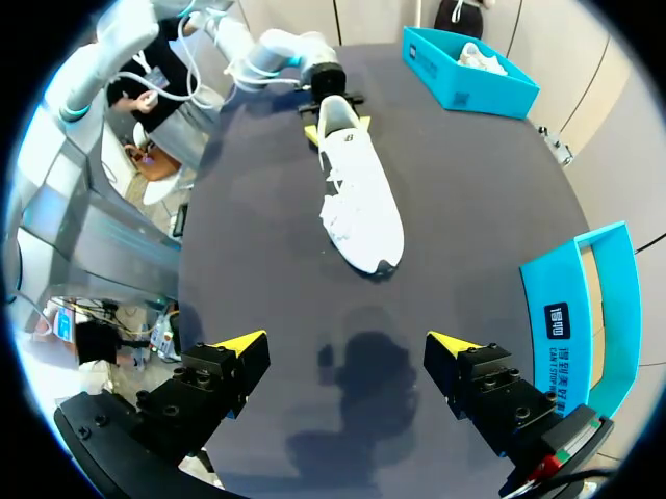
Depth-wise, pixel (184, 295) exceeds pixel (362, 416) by 8.2 cm.
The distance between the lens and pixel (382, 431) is 24.9 cm.
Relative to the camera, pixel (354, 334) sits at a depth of 30.0 cm.
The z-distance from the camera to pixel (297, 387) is 28.3 cm.
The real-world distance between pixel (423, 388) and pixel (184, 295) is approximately 45.5 cm.
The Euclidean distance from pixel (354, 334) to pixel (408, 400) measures 13.4 cm.
